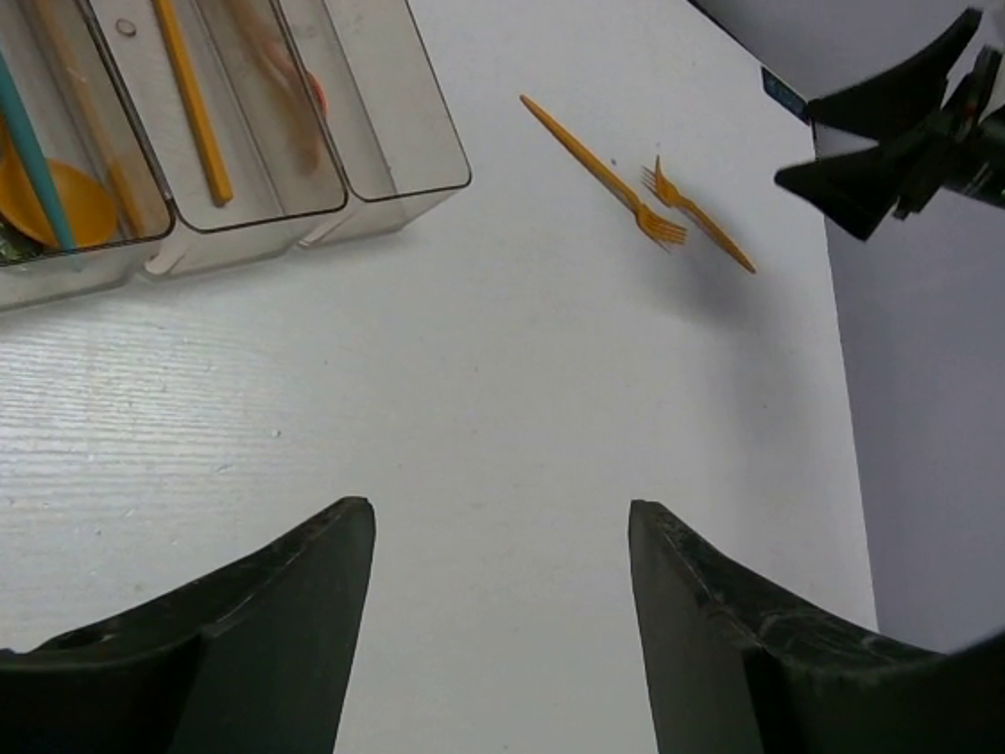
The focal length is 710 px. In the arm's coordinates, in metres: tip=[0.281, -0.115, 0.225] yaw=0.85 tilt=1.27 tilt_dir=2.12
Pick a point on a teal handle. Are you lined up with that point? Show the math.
Teal handle: at (18, 124)
Going straight down, the gripper lands at: (169, 570)
Offset right in the picture ~ -0.084 m
Offset up in the picture ~ 0.166 m
Picture right, in the arm's axes = (cos(yaw), sin(yaw)) = (cos(0.85), sin(0.85)) = (0.660, 0.751)
Picture up, in the arm's axes = (-sin(yaw), cos(yaw)) = (-0.751, 0.660)
Move = offset right * picture right + offset up * picture up = -0.084 * (0.660, 0.751) + 0.166 * (-0.751, 0.660) = (-0.180, 0.046) m
New position = tip + move = (0.281, -0.115) + (-0.180, 0.046) = (0.101, -0.069) m
Length of the move = sqrt((-0.180)**2 + 0.046**2) = 0.186 m
Lined up (within 0.02 m)? 0.186 >= 0.02, so no
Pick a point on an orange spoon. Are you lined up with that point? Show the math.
Orange spoon: at (90, 203)
Going straight down, the gripper lands at: (169, 570)
Offset right in the picture ~ -0.055 m
Offset up in the picture ~ 0.146 m
Picture right, in the arm's axes = (cos(yaw), sin(yaw)) = (cos(0.85), sin(0.85)) = (0.660, 0.751)
Picture up, in the arm's axes = (-sin(yaw), cos(yaw)) = (-0.751, 0.660)
Move = offset right * picture right + offset up * picture up = -0.055 * (0.660, 0.751) + 0.146 * (-0.751, 0.660) = (-0.146, 0.055) m
New position = tip + move = (0.281, -0.115) + (-0.146, 0.055) = (0.135, -0.060) m
Length of the move = sqrt((-0.146)**2 + 0.055**2) = 0.156 m
Lined up (within 0.02 m)? 0.156 >= 0.02, so no
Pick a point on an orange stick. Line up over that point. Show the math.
Orange stick: at (194, 99)
Going straight down, the gripper lands at: (169, 570)
Offset right in the picture ~ -0.023 m, ignoring height (the point only appears right of the landing spot because of the viewpoint)
Offset up in the picture ~ 0.217 m
Picture right, in the arm's axes = (cos(yaw), sin(yaw)) = (cos(0.85), sin(0.85)) = (0.660, 0.751)
Picture up, in the arm's axes = (-sin(yaw), cos(yaw)) = (-0.751, 0.660)
Move = offset right * picture right + offset up * picture up = -0.023 * (0.660, 0.751) + 0.217 * (-0.751, 0.660) = (-0.178, 0.126) m
New position = tip + move = (0.281, -0.115) + (-0.178, 0.126) = (0.103, 0.011) m
Length of the move = sqrt((-0.178)**2 + 0.126**2) = 0.218 m
Lined up already (within 0.02 m)? 0.218 >= 0.02, so no
